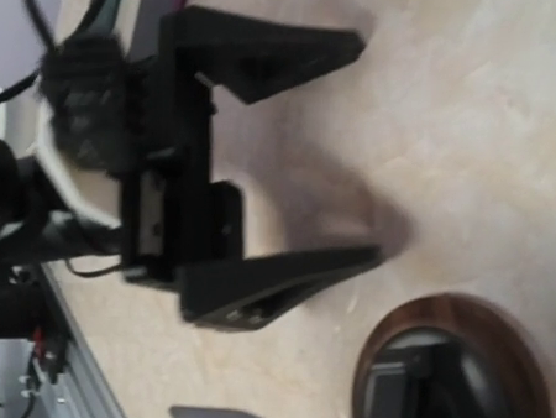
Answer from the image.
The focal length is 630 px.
The camera sees pixel (266, 332) at a depth of 32.5 cm.
From the look of it, pixel (530, 218) is 20.2 cm from the camera.
Measured from the camera, pixel (75, 183) is 22.8 cm away.
